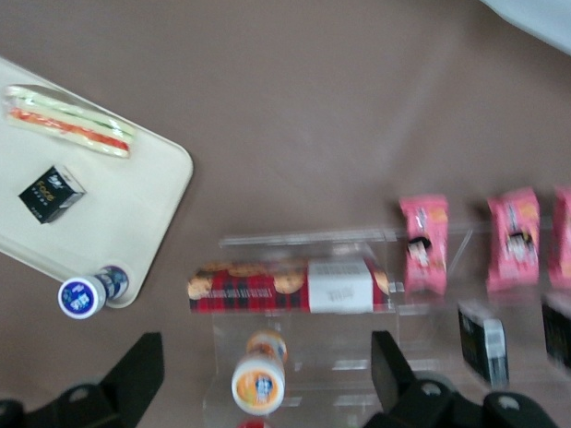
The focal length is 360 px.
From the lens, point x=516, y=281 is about 44.0 centimeters away.
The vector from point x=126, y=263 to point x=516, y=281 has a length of 54.2 centimeters.
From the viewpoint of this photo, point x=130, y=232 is 53.8 centimeters away.
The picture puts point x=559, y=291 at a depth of 45.3 centimeters.
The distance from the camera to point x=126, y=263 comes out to 54.3 centimeters.
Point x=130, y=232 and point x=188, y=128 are 17.9 centimeters apart.
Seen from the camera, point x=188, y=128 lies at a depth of 52.0 centimeters.
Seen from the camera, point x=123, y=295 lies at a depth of 54.4 centimeters.
